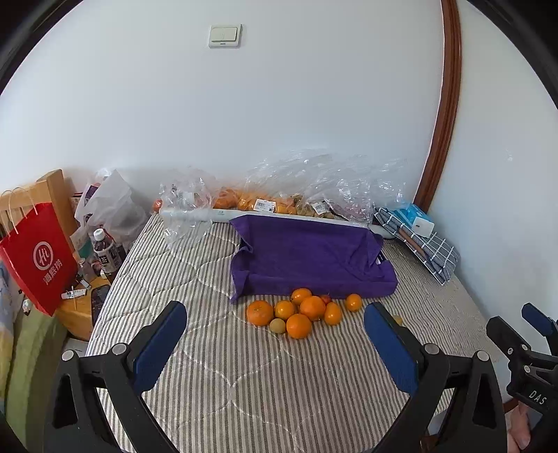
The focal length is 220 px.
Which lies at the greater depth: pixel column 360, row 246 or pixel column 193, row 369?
pixel column 360, row 246
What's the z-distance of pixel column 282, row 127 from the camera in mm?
around 569 mm
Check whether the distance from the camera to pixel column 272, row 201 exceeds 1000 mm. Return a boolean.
false
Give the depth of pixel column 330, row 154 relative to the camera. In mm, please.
around 617 mm
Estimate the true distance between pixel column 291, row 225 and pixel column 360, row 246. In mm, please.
around 186 mm
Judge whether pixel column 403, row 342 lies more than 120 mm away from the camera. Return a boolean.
false
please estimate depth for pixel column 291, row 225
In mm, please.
around 535 mm
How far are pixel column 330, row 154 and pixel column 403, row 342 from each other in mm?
around 643 mm
